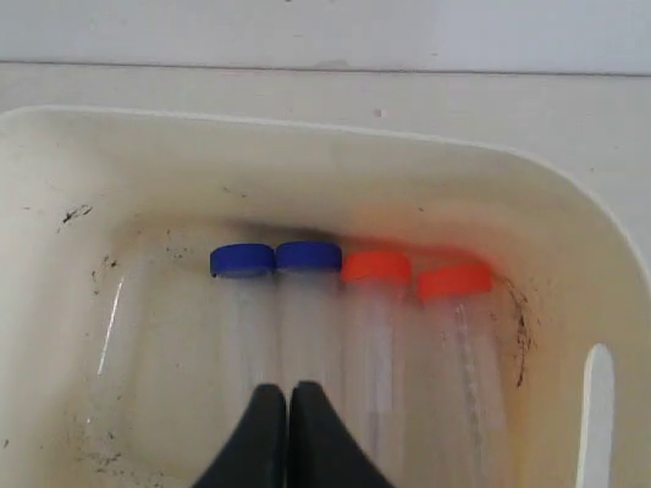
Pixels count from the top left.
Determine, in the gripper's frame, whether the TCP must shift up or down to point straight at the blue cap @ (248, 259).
Down
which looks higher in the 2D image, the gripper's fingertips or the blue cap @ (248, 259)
The blue cap @ (248, 259)
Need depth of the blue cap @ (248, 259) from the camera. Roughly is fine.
Approx. 311 mm
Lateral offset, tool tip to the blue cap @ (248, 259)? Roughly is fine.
Left: 21 mm
